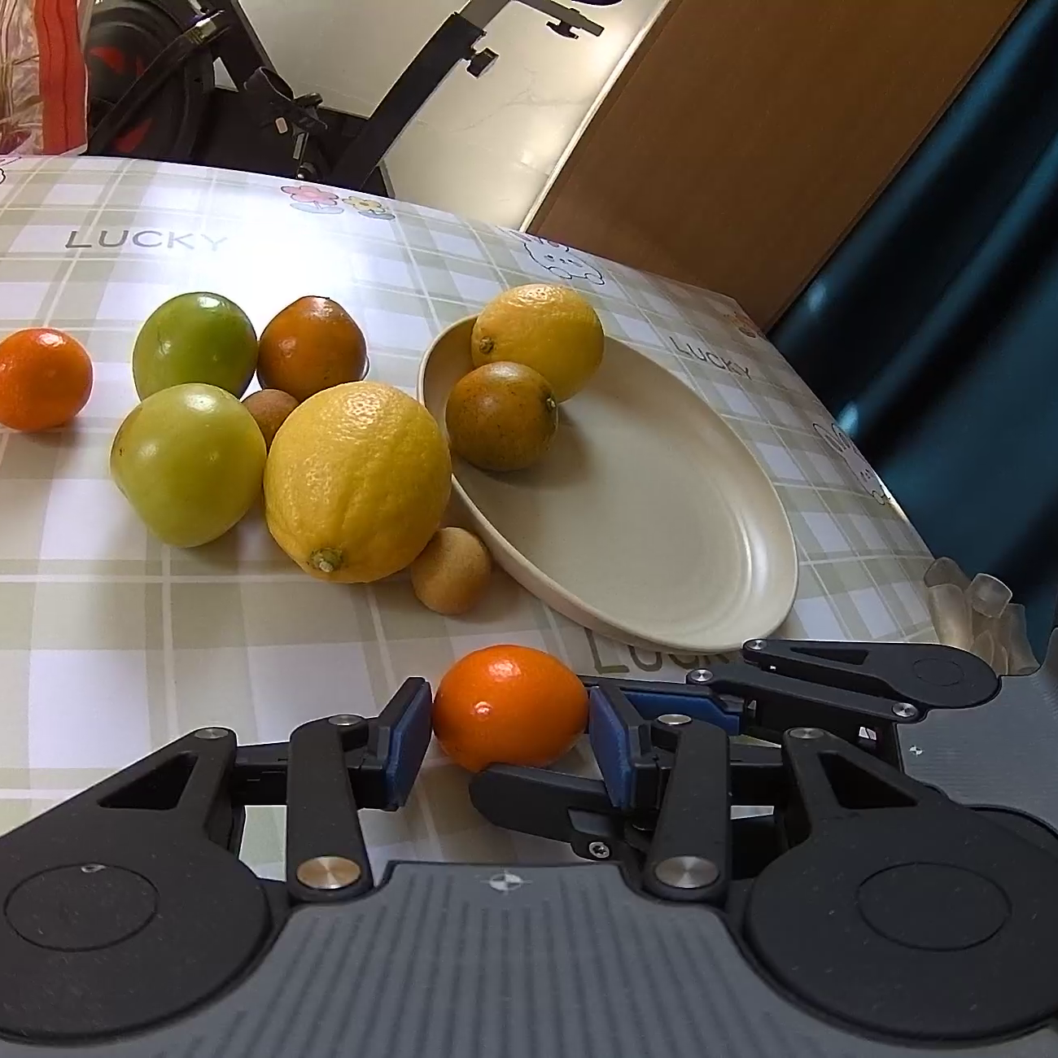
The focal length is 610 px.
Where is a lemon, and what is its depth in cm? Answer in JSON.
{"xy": [358, 465], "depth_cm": 15.2}
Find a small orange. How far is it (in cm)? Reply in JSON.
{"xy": [37, 380], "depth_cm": 14.4}
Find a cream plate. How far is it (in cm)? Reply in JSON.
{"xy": [648, 526], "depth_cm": 26.9}
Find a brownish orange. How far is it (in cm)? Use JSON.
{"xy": [313, 347], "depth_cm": 19.5}
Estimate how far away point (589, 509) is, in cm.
25.8
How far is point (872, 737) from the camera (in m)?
0.137
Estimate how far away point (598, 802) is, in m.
0.120
